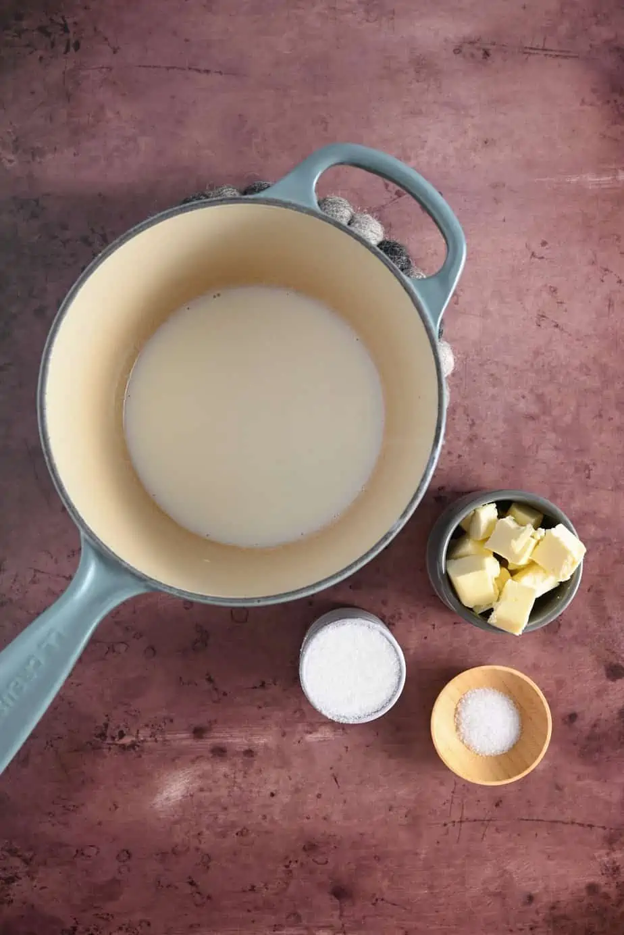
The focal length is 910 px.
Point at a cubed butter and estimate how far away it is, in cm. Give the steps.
Pixel: (473, 579)
Opposite edges: (458, 558), (491, 602)
Span in the image = sqrt((491 - 458)^2 + (602 - 558)^2) = 55 px
True span: about 2.9 cm
Distance = focal length * true span / span in the image = 910 * 2.9 / 55 = 48.0 cm
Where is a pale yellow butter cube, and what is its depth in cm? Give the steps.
Pixel: (513, 608)
Opposite edges: (504, 629), (523, 584)
Span in the image = sqrt((523 - 504)^2 + (629 - 584)^2) = 49 px
True span: about 2.6 cm
Distance = focal length * true span / span in the image = 910 * 2.6 / 49 = 48.3 cm
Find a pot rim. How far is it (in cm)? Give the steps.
Pixel: (204, 596)
Opposite edges: (92, 260), (375, 554)
Span in the image = sqrt((375 - 92)^2 + (554 - 260)^2) = 408 px
True span: about 18.0 cm
Distance = focal length * true span / span in the image = 910 * 18.0 / 408 = 40.1 cm
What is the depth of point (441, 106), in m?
0.517
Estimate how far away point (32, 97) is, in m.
0.507
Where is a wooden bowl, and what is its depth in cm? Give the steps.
Pixel: (516, 752)
Opposite edges: (438, 754), (546, 699)
Span in the image = sqrt((546 - 438)^2 + (754 - 699)^2) = 121 px
True span: about 6.9 cm
Distance = focal length * true span / span in the image = 910 * 6.9 / 121 = 51.9 cm
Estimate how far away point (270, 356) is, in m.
0.499
